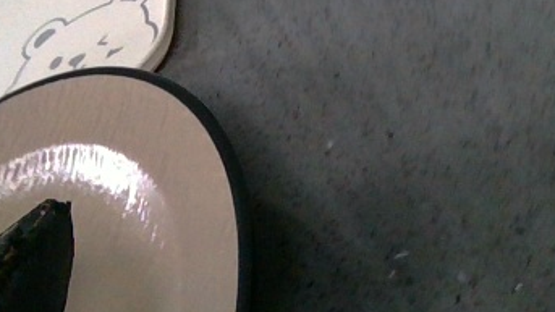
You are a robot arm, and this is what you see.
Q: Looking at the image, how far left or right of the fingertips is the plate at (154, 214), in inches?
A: Left by 1.9 inches
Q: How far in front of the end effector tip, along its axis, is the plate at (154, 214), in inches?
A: 4.0 inches
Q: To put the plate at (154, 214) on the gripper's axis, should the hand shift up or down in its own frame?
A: Down
